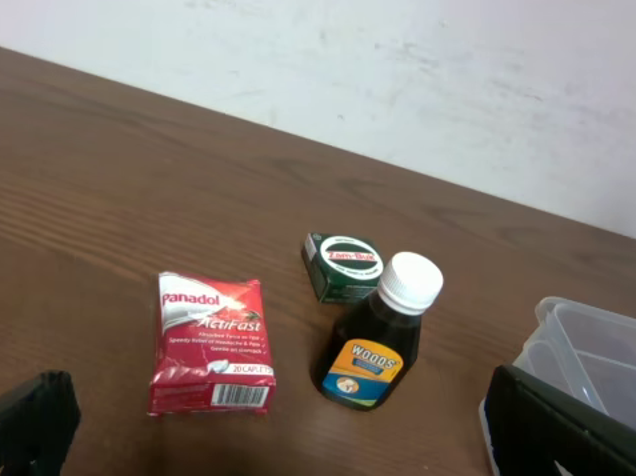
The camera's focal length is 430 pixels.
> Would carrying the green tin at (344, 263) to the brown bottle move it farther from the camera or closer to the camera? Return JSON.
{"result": "closer"}
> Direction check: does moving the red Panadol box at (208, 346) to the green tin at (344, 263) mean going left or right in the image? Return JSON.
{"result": "right"}
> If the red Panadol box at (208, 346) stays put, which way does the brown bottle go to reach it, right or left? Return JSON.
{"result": "left"}
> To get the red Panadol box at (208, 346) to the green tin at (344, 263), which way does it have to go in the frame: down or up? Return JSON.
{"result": "up"}
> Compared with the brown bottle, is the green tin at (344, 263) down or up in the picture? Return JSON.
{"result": "up"}
